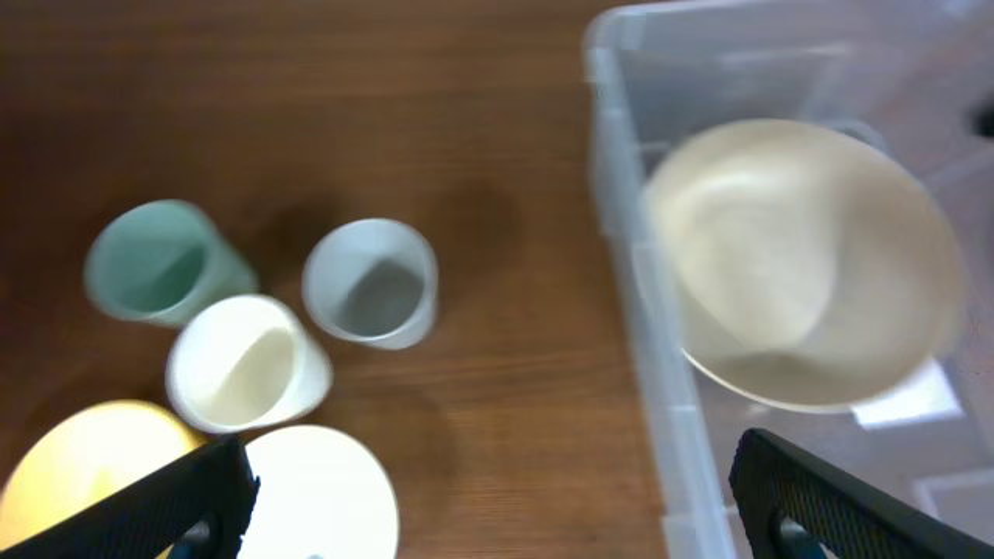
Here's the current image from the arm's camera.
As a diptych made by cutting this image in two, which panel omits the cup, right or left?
right
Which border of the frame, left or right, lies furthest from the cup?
right
